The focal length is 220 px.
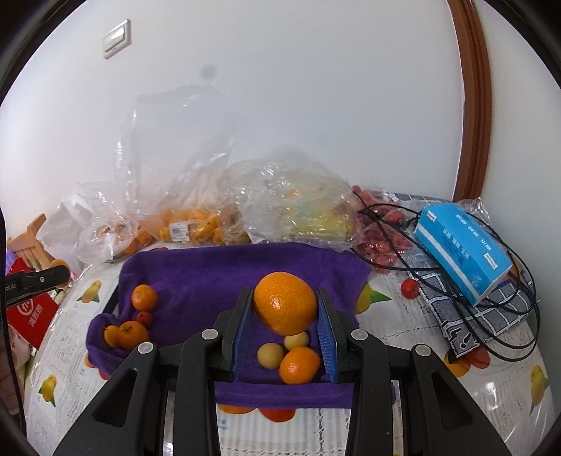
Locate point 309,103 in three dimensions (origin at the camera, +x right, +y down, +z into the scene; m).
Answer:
(0.046, -0.259, 0.354)

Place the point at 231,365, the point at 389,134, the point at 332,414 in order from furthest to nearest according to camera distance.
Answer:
the point at 389,134
the point at 332,414
the point at 231,365

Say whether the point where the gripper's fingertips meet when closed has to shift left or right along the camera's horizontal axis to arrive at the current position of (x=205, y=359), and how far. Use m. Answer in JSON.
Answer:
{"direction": "left", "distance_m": 0.028}

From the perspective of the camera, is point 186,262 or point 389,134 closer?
point 186,262

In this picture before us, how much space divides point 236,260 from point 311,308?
23.5cm

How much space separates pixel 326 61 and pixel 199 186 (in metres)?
0.328

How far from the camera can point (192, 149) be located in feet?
0.889

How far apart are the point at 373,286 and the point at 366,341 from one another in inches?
8.59

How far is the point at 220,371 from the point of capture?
63 millimetres

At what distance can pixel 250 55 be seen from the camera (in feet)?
0.968

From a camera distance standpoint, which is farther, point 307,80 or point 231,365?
point 307,80

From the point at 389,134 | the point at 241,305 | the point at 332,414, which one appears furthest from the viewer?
the point at 389,134

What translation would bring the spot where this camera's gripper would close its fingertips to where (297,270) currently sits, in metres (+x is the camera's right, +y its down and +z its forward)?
(0.017, 0.009, 0.175)

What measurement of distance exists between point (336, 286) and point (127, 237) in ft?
1.099

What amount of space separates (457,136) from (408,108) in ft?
0.512

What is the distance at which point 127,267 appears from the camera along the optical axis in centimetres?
29.9

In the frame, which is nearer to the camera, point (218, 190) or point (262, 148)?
point (218, 190)

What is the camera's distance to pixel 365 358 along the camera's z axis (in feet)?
0.206

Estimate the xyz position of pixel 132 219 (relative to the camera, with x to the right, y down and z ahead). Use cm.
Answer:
(-25.4, -3.2, 29.6)

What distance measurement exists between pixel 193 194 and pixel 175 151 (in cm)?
7.8

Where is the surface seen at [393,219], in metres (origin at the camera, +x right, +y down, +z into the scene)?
(0.182, -0.033, 0.329)

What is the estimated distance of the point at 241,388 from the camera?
0.503 ft

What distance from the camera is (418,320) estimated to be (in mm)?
217

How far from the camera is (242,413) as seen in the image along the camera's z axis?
0.160 m

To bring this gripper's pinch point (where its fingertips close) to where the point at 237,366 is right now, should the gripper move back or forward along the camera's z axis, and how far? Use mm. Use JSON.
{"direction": "back", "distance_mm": 60}

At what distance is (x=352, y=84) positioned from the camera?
0.324m

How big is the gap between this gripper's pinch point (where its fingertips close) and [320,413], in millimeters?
137
